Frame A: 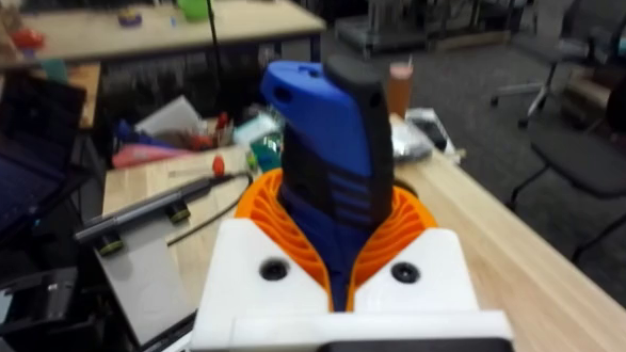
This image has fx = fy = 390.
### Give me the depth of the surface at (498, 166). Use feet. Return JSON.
{"value_ft": 7.4}

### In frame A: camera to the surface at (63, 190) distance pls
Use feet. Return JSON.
{"value_ft": 2.8}

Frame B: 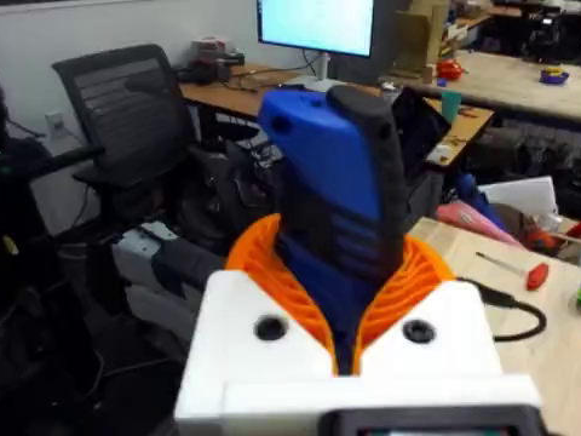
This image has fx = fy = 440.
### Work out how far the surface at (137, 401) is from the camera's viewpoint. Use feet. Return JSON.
{"value_ft": 5.1}

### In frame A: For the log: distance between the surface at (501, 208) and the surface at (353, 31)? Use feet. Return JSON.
{"value_ft": 11.9}

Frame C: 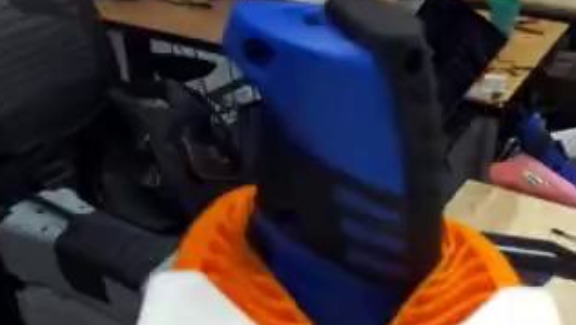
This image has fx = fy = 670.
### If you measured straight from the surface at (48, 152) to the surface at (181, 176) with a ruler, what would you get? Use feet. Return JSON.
{"value_ft": 1.0}

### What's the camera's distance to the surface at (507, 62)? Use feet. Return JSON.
{"value_ft": 5.0}

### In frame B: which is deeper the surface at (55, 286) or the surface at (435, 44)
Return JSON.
{"value": "surface at (435, 44)"}

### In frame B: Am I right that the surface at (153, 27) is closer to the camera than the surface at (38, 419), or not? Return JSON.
{"value": false}

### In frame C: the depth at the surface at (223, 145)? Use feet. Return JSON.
{"value_ft": 5.6}

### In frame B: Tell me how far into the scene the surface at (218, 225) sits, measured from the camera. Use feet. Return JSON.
{"value_ft": 5.2}

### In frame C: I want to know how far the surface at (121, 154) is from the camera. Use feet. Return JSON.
{"value_ft": 5.2}

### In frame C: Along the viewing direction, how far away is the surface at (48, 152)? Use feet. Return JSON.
{"value_ft": 5.0}

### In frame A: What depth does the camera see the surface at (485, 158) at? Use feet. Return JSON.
{"value_ft": 7.6}

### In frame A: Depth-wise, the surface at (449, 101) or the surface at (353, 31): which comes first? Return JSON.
{"value": "surface at (449, 101)"}

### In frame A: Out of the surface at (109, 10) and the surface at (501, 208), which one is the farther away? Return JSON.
{"value": "surface at (109, 10)"}

